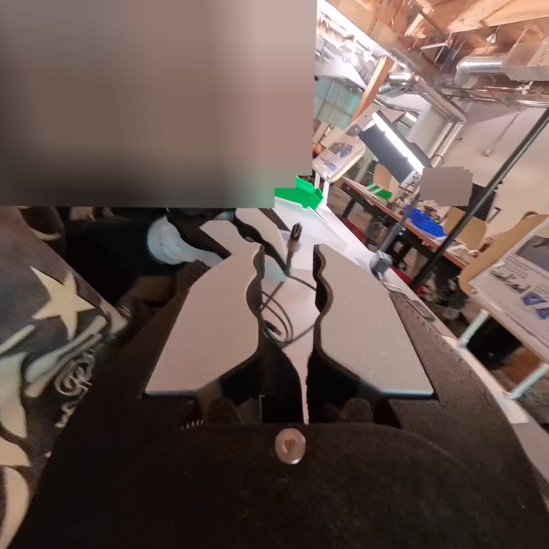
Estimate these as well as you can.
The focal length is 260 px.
Query: is the point at x=31, y=256 nearer to camera compared to the point at x=479, y=80
Yes or no?
Result: Yes
Query: Which sits in front relative to the camera, the point at x=110, y=286 or the point at x=511, y=33?
Result: The point at x=110, y=286
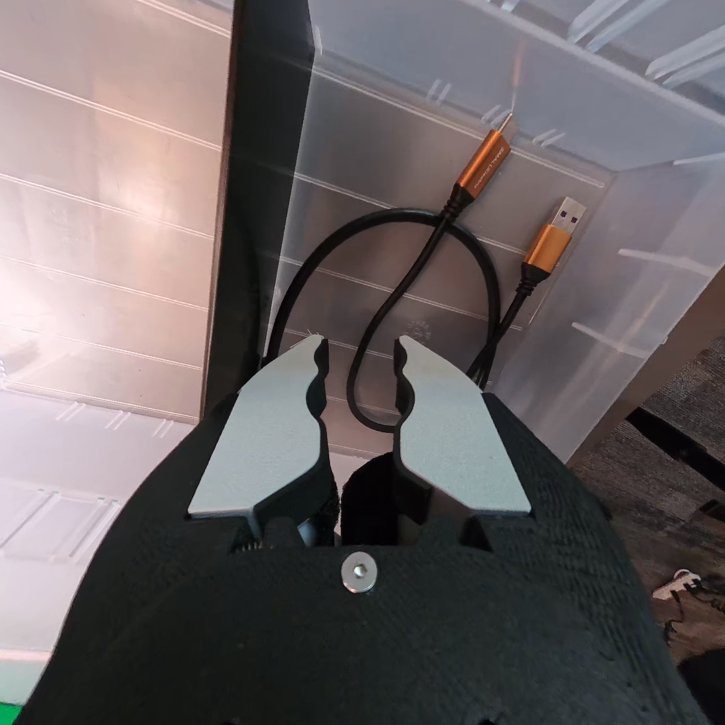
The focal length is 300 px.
Query: is the point at x=518, y=280 nearer to camera compared to the slim USB-C plug at x=483, y=164
Yes or no?
Result: No
Query: Which sits in front relative to the camera, the point at x=429, y=491 or the wider USB-A plug at x=549, y=245?
Result: The point at x=429, y=491
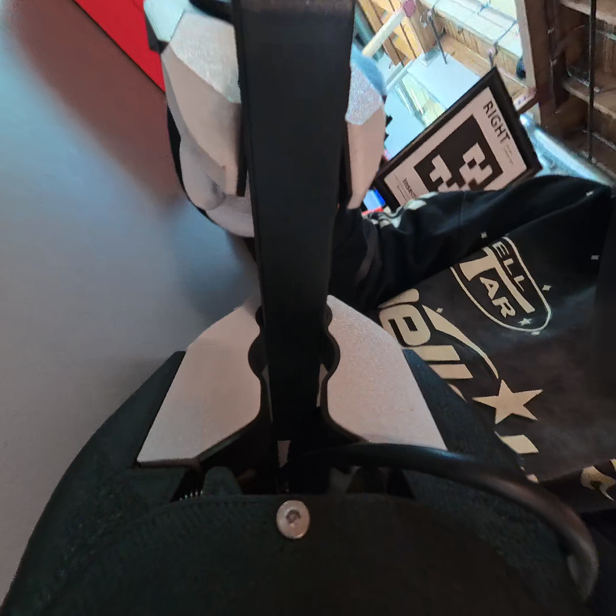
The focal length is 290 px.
Query: is the framed marker card at x=454, y=153 nearer to camera compared to the long black bar at x=293, y=165
Yes or no?
Result: No
Query: Which sits in front relative to the camera, the point at x=394, y=433 or the black printed garment at x=491, y=312?
Result: The point at x=394, y=433
